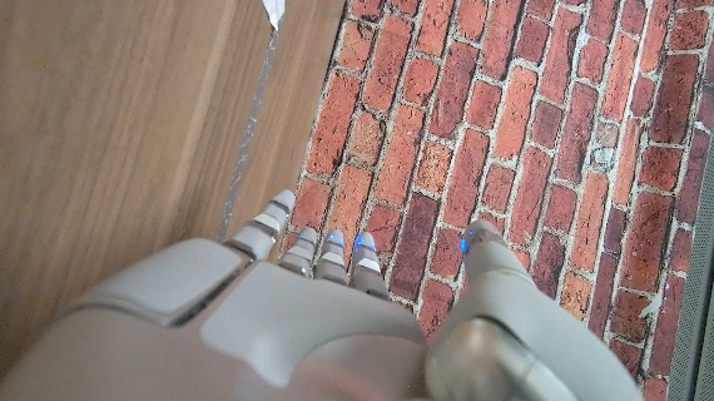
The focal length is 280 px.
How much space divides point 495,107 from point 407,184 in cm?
22.9

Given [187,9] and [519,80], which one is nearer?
[187,9]

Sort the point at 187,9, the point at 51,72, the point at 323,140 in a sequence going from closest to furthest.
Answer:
1. the point at 51,72
2. the point at 187,9
3. the point at 323,140

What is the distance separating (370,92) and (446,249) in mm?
314

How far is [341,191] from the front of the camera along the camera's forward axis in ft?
1.706

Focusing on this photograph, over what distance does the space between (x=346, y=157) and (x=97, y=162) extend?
421 mm

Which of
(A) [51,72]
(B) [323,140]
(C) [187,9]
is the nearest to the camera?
(A) [51,72]

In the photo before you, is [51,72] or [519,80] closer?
[51,72]

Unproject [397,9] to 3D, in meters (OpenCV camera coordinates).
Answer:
(0.080, -0.345, 0.562)

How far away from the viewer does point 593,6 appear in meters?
0.593

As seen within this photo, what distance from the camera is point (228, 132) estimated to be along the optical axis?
222mm

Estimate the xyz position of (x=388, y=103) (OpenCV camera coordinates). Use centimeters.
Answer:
(6.2, -17.1, 54.1)

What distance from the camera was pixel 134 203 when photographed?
144mm

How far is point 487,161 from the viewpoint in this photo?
0.543 meters

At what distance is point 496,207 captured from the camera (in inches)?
21.13

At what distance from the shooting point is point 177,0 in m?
0.142

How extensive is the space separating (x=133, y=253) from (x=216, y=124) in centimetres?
9.4

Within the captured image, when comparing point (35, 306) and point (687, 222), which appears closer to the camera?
point (35, 306)

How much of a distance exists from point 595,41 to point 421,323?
64.2 cm

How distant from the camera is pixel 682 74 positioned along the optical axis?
0.591m

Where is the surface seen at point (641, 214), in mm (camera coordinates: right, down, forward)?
(589, 28, 568)

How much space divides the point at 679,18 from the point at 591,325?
0.638 m

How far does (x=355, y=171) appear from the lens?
52.5 cm
